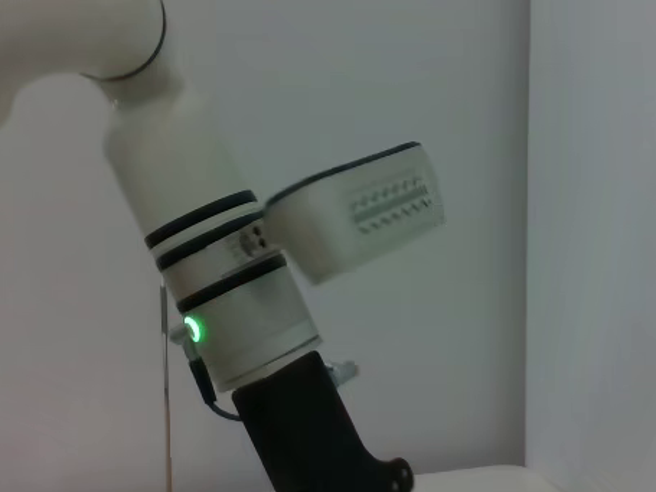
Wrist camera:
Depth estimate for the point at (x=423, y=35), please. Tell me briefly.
That's 0.842 metres.

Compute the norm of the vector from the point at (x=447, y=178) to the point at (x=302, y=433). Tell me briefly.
My estimate is 0.507 metres.

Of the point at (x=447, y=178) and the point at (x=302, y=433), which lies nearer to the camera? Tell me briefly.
The point at (x=302, y=433), I think.

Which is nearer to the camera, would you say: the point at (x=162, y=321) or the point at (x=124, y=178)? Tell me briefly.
It looks like the point at (x=124, y=178) is nearer.

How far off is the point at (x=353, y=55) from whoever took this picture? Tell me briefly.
Roughly 0.829 metres from the viewpoint.

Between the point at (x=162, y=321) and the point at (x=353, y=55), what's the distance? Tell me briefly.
That's roughly 0.308 metres.

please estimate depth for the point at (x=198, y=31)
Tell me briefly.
It's 0.794 metres away.

